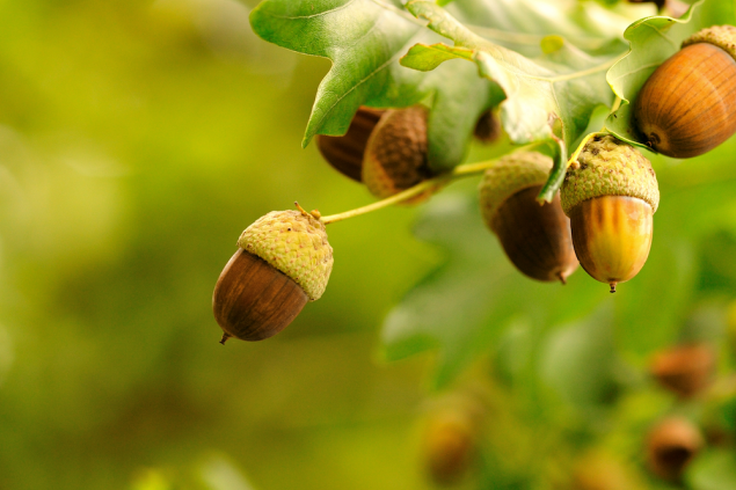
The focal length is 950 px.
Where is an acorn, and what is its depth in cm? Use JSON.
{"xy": [611, 209], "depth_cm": 15.6}
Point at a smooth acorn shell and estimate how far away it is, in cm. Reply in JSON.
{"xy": [693, 102], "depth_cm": 16.3}
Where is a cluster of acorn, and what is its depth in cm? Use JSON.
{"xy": [598, 170], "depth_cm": 15.8}
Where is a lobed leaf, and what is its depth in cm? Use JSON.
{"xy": [711, 9], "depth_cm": 19.0}
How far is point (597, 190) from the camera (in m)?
0.156
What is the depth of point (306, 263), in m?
0.172
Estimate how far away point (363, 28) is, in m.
0.174
